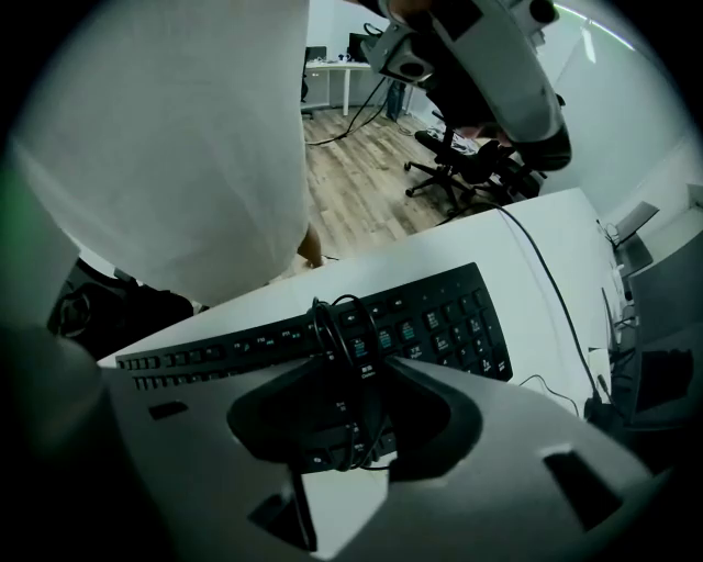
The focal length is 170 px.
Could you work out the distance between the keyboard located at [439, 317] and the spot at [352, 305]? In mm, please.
77
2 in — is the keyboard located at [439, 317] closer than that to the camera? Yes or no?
No.
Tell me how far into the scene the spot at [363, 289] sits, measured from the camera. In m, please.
0.170
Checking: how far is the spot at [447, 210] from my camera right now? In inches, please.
48.9
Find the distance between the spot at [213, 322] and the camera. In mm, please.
147
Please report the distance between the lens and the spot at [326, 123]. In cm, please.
174.9
